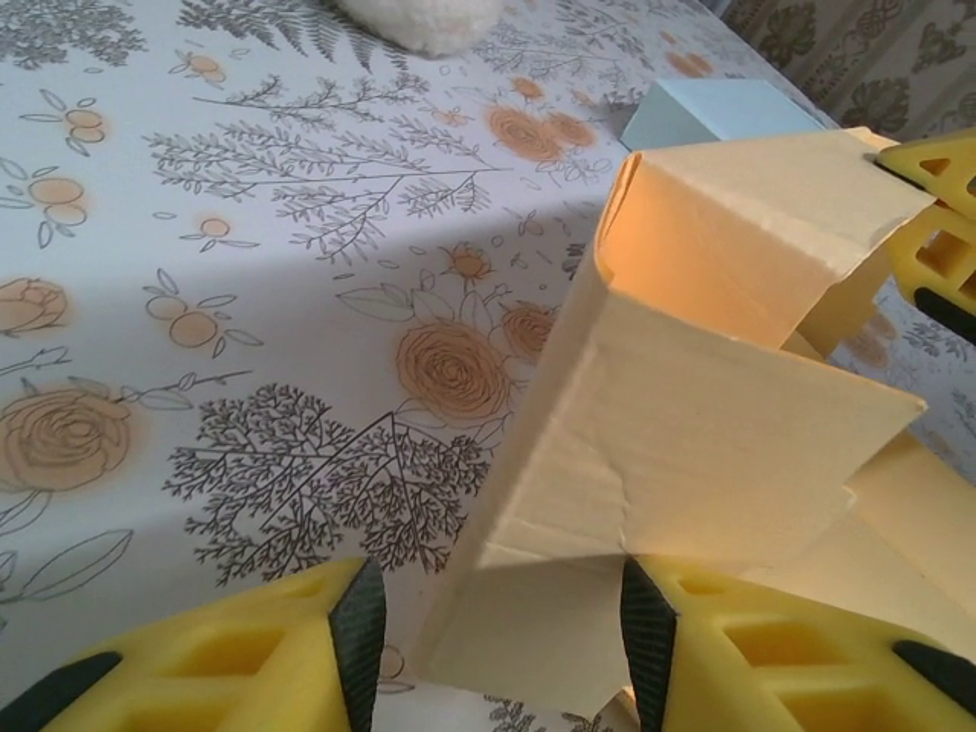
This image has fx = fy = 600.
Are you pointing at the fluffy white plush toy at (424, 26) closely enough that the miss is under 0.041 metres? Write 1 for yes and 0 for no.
0
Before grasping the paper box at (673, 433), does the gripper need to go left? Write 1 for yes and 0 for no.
0
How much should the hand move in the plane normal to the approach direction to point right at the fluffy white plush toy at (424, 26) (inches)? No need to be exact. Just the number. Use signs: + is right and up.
[-1, 4]
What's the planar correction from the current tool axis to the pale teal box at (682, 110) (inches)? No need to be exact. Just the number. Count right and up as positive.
[4, 2]
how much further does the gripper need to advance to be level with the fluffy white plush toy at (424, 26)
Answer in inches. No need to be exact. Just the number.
10
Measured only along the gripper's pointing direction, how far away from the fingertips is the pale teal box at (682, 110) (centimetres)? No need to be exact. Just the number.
29
